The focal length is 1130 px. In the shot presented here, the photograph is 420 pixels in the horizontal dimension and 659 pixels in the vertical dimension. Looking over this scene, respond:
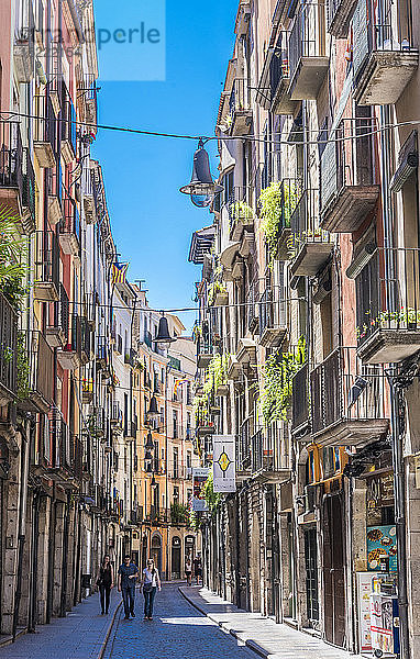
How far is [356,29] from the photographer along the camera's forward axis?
14.8 metres

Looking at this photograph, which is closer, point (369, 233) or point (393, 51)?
point (393, 51)

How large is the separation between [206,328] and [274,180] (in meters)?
30.5

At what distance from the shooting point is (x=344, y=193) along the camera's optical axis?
15.6 meters

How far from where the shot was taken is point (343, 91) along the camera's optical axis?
698 inches

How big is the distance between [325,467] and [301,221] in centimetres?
459

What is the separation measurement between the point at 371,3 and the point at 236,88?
2328 cm

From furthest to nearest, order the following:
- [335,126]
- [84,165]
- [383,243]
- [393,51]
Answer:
[84,165], [335,126], [383,243], [393,51]

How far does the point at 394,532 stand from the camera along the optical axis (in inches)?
648

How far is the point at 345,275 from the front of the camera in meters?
18.2

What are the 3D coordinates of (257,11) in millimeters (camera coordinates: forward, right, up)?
(32344, 1366, 9088)

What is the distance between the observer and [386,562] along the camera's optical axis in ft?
55.7

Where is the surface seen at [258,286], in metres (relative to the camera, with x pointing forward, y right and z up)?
(32.03, 1.38, 1.23)

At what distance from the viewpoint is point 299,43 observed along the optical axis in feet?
66.1

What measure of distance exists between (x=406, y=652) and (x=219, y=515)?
3311 cm

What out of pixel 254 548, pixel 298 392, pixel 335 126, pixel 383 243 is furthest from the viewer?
pixel 254 548

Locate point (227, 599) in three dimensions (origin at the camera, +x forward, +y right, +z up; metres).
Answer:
(41.12, 0.62, -9.80)

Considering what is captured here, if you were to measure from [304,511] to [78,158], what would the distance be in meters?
18.9

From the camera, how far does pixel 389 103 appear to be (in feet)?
45.5

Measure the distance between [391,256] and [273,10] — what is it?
15.8m

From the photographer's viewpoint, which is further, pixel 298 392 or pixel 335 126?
pixel 298 392

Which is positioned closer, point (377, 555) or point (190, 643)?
point (377, 555)

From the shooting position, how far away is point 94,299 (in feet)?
147
